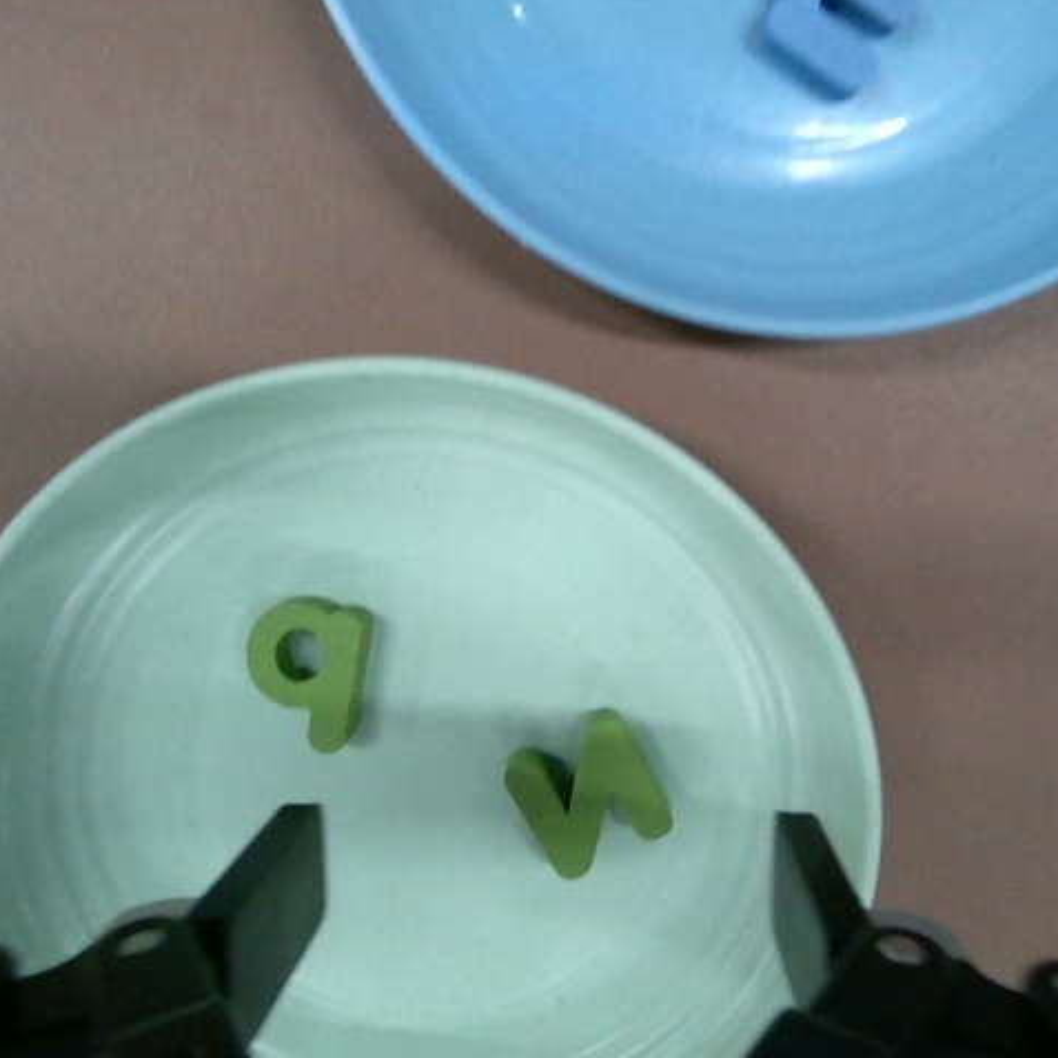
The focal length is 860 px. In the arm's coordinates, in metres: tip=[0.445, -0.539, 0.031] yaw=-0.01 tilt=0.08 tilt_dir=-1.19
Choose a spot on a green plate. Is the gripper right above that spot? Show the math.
Green plate: at (548, 564)
Going straight down, the gripper lands at: (553, 801)
Gap right in the picture ≈ 0.000 m
Gap up in the picture ≈ 0.052 m
Picture right, in the arm's axes = (cos(yaw), sin(yaw)) = (cos(-0.01), sin(-0.01)) = (1.000, -0.010)
Picture up, in the arm's axes = (-sin(yaw), cos(yaw)) = (0.010, 1.000)
Move = gap right * picture right + gap up * picture up = 0.000 * (1.000, -0.010) + 0.052 * (0.010, 1.000) = (0.001, 0.052) m
Target = tip + move = (0.445, -0.539) + (0.001, 0.052) = (0.446, -0.487) m
Distance to move = sqrt(0.001^2 + 0.052^2) = 0.052 m
Lined up (within 0.02 m)? 0.052 >= 0.02, so no
